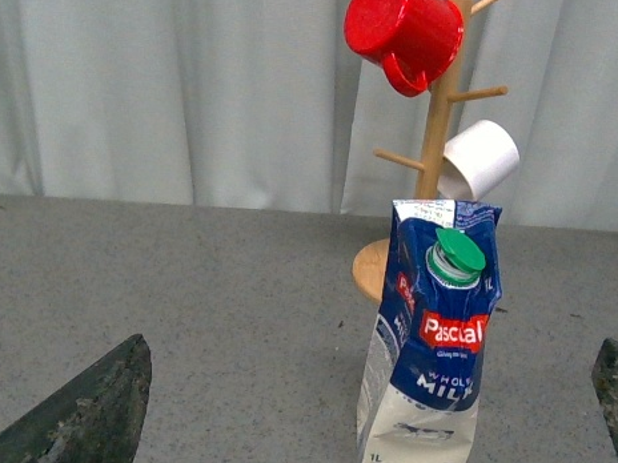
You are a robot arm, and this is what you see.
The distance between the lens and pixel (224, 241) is 0.647 m.
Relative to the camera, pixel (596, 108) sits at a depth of 0.625 m.
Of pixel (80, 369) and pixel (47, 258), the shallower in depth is pixel (80, 369).
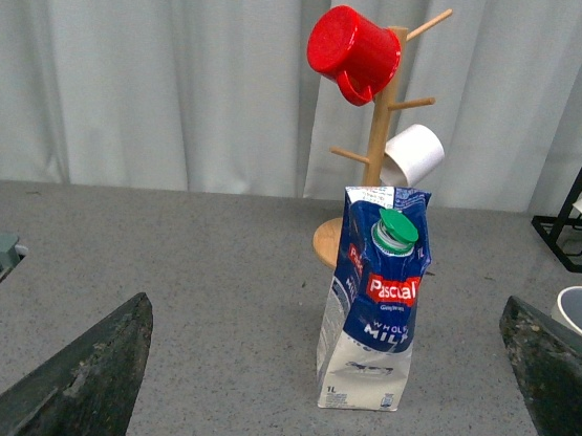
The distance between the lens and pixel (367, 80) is 0.426 m.
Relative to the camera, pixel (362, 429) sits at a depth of 0.366 m.
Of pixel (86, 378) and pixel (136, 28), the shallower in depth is pixel (86, 378).
